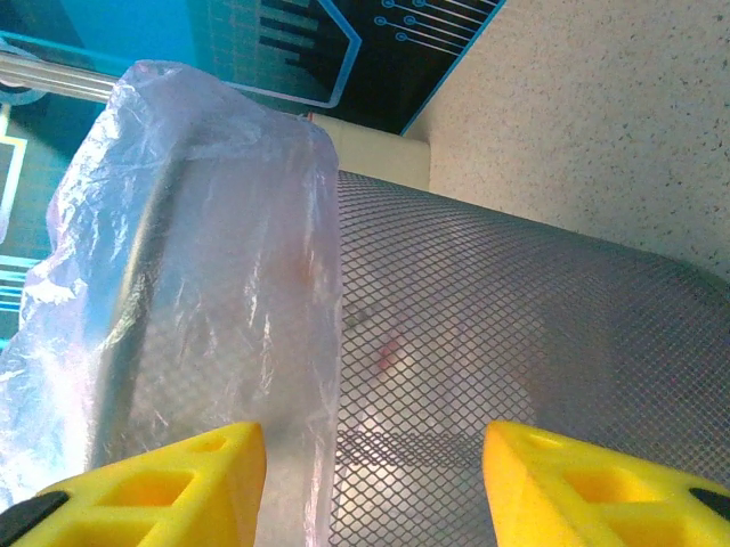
Q1. Could you tell me how far apart the surface at 37,31 and the surface at 416,364 really are (cm)?
A1. 92.7 centimetres

Q2. Compute the depth of the surface at 204,513 in camera coordinates. (in cm)
A2. 6.2 centimetres

Q3. Depth reading at the surface at 37,31 (cm)?
A3. 73.5 centimetres

Q4. The surface at 366,282 and the surface at 2,152: how much farther off is the second one (cm)?
A4. 65.0 centimetres

Q5. Camera-to-surface at 520,460 range (cm)?
A5. 7.2 centimetres

Q6. Which is closest to the camera between the surface at 682,345 and the surface at 416,364?
A6. The surface at 416,364

